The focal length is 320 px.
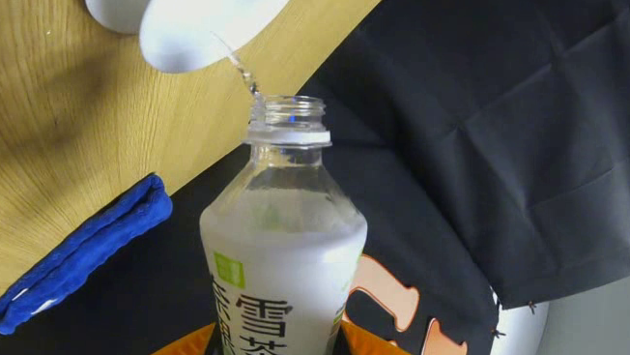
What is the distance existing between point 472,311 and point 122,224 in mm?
1222

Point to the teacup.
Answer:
(223, 0)

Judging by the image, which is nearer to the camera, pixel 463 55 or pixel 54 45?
pixel 54 45

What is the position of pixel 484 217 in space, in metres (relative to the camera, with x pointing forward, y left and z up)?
(0.991, -0.615, -0.153)

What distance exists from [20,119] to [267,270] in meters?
0.13

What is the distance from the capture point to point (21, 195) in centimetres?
12.7

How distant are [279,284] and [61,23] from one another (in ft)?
0.41

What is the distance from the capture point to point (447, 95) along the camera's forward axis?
0.82 meters

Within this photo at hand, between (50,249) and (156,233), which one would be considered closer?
(50,249)

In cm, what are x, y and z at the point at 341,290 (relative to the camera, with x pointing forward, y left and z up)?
(9.4, -0.9, -4.1)

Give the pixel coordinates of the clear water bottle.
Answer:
[280,265]

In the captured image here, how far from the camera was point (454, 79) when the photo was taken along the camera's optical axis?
0.80 m

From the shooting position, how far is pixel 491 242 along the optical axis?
103.9 cm

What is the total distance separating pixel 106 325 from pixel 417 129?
0.93 metres

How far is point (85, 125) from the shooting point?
0.458ft

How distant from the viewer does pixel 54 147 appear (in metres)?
0.13

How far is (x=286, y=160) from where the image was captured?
0.307 ft

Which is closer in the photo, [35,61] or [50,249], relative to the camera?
[35,61]

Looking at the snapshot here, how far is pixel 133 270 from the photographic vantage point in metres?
0.44
